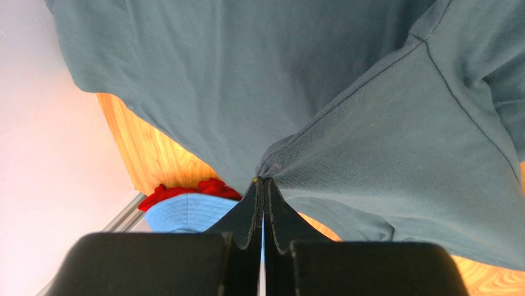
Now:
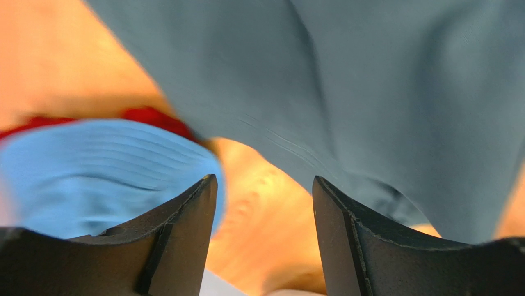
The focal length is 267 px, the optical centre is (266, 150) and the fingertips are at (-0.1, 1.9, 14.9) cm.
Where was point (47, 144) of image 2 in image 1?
[165, 209]
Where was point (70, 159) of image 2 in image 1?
[177, 219]
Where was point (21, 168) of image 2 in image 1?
[156, 224]
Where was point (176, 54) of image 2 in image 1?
[216, 151]
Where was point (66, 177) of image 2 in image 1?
[175, 230]
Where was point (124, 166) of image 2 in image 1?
[202, 223]
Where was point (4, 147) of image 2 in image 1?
[145, 213]
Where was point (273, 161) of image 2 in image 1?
[307, 213]
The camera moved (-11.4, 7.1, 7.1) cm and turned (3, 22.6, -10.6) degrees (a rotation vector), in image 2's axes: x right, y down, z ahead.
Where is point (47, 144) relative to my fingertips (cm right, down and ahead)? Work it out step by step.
In image 1: (165, 209)
Lens distortion: small
Corrected for the turn = (165, 209) rotated by (-3, -22.6, 10.6) degrees = (-3, 206)
Shift in y = 206 − 144 = 62 px
Pixels from centre = 206 − 150 = 56 px
Depth = (focal length × move down − pixels from centre × move ahead) / shift = (267 × 7.1 − 56 × 7.1) / 62 = (1895.7 − 397.6) / 62 = 1498.1 / 62 = 24.2 cm
Right of the camera ≈ -20.1 cm
Down from the camera ≈ -0.6 cm
Offset = (right, down, depth) − fingertips = (-20.1, -0.6, 24.2) − (-0.1, 1.9, 14.9) = (-20.0, -2.5, 9.3) cm
Between the fingers? no
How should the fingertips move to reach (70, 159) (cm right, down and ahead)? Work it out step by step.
In image 1: (177, 219)
Lens distortion: small
Corrected for the turn = (177, 219) rotated by (-3, -22.6, 10.6) degrees = (13, 221)
Shift in y = 221 − 159 = 62 px
Pixels from centre = 221 − 150 = 71 px
Depth = (focal length × move down − pixels from centre × move ahead) / shift = (267 × 7.1 − 71 × 7.1) / 62 = (1895.7 − 504.1) / 62 = 1391.6 / 62 = 22.4 cm
Right of the camera ≈ -16.7 cm
Down from the camera ≈ 0.8 cm
Offset = (right, down, depth) − fingertips = (-16.7, 0.8, 22.4) − (-0.1, 1.9, 14.9) = (-16.6, -1.1, 7.5) cm
Between the fingers? no
